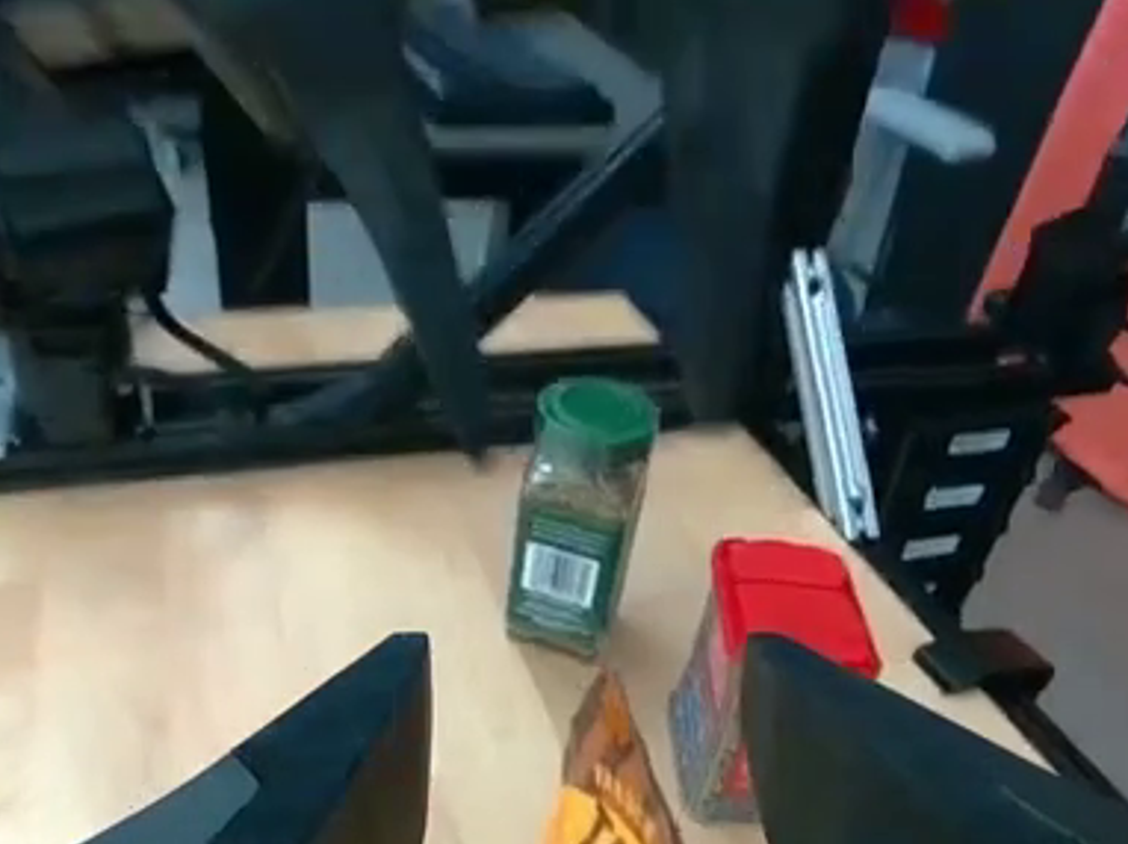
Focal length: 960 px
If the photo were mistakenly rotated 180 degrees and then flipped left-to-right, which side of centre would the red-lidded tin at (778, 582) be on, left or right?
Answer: Right
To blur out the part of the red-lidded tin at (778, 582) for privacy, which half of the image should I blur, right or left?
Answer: Right
